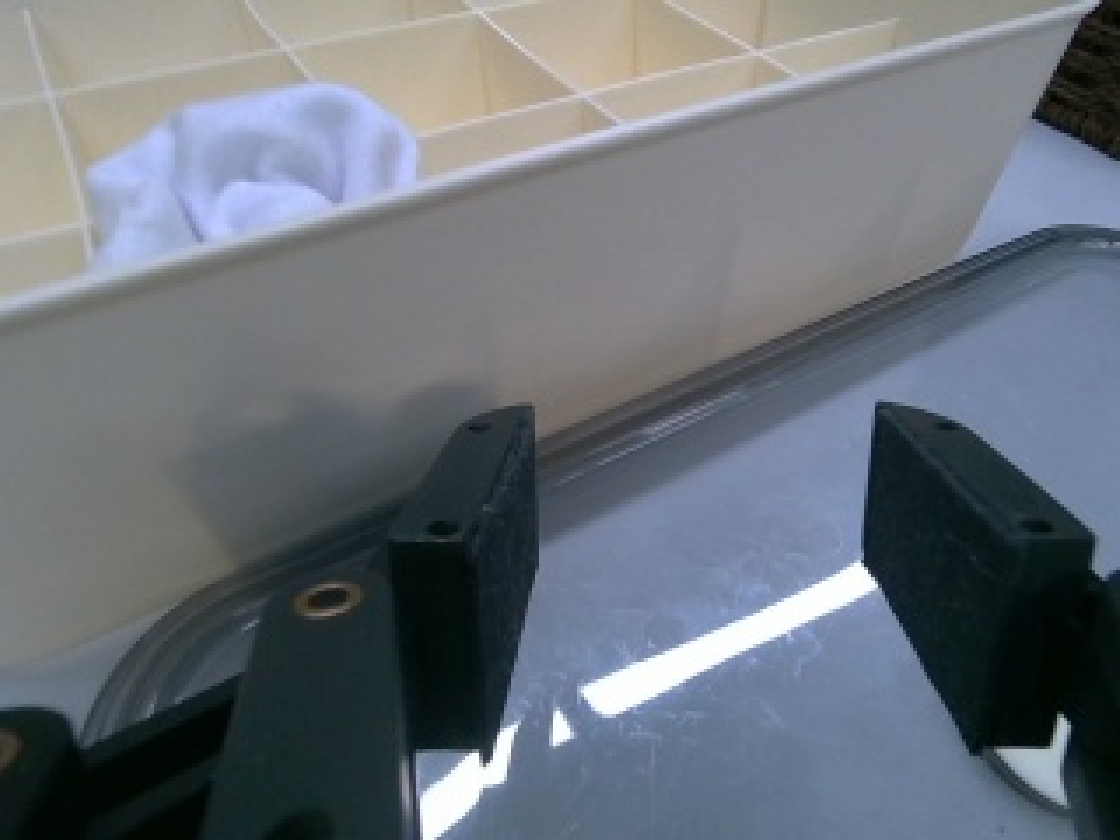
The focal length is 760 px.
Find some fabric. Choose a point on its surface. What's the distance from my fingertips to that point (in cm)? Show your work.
Where the fingertips would meet: at (692, 470), depth ≈ 11.4 cm
Fabric: at (257, 159), depth ≈ 14.6 cm
Ahead = object depth - fingertip depth = 14.6 - 11.4 = 3.2 cm
Right of the fingertips ≈ -8.1 cm
Down from the fingertips ≈ -5.8 cm
Total distance = √(ahead² + right² + down²) = √(3.2² + (-8.1)² + (-5.8)²) = 10.5 cm
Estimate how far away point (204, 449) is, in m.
0.12
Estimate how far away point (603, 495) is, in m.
0.17
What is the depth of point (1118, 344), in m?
0.21
